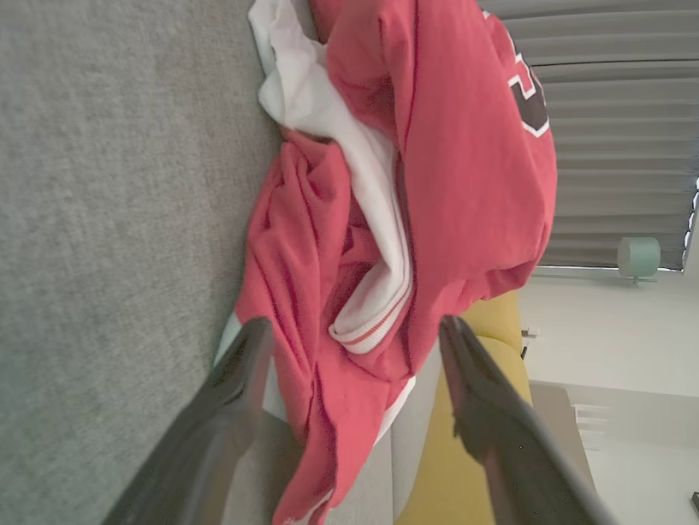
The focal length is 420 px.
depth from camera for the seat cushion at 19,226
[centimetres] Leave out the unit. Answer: 7.1
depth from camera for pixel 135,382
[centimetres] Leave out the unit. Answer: 9.3
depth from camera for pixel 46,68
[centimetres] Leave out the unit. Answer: 7.6
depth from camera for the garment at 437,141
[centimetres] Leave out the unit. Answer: 12.7
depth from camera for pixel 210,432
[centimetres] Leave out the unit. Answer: 6.9
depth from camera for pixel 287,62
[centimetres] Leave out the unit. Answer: 13.1
